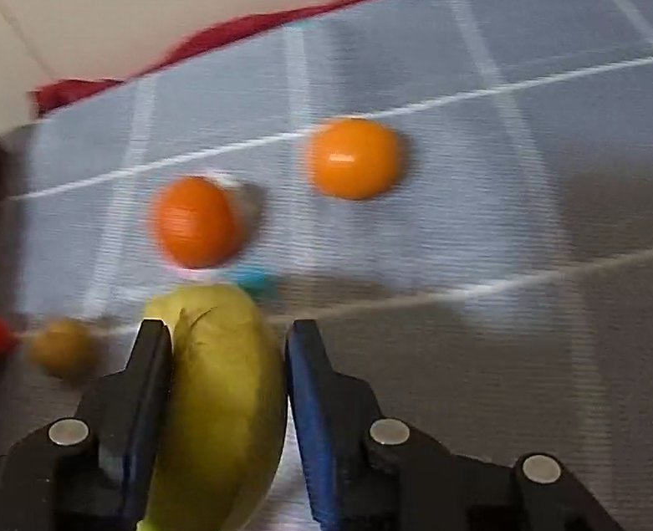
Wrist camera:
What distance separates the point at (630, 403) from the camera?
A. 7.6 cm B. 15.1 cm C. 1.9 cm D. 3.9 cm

B. 15.1 cm

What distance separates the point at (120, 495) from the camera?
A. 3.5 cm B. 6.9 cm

B. 6.9 cm

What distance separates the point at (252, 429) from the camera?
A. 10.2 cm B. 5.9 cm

A. 10.2 cm

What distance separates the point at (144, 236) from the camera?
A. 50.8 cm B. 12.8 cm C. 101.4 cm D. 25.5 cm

D. 25.5 cm

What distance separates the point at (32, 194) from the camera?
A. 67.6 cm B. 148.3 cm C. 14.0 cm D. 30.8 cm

D. 30.8 cm

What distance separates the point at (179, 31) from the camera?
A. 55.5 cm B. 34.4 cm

B. 34.4 cm

